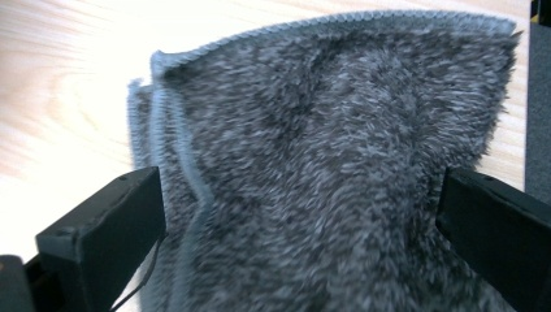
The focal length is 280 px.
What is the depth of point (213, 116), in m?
0.11
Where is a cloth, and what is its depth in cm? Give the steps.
Position in the image: (325, 130)
Opposite edges: (134, 160), (477, 160)
Size in pixels = 477 − 134 = 343 px
True size ≈ 13.5 cm
Depth = focal length × true size / size in pixels = 280 × 13.5 / 343 = 11.0 cm
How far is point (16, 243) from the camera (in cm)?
11.6
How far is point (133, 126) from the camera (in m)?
0.12
